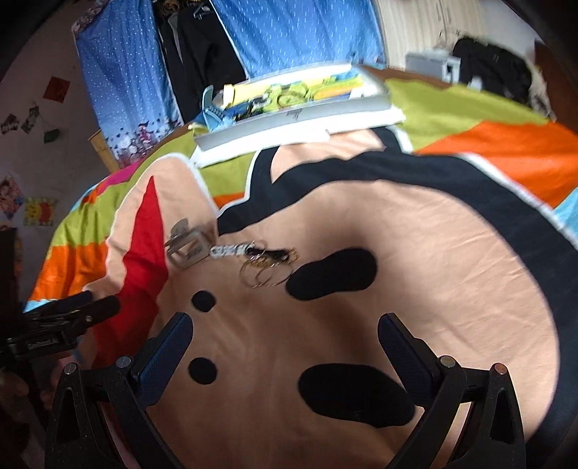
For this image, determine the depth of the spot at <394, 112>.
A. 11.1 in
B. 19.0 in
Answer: A
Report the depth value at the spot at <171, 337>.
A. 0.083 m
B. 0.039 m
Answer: A
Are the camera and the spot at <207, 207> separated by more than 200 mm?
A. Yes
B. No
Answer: A
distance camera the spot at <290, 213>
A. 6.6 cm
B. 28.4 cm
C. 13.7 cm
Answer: B
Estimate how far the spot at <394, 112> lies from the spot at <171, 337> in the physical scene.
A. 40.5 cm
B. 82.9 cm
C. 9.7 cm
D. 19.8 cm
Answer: A
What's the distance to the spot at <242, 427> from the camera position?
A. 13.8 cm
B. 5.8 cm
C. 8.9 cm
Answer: A
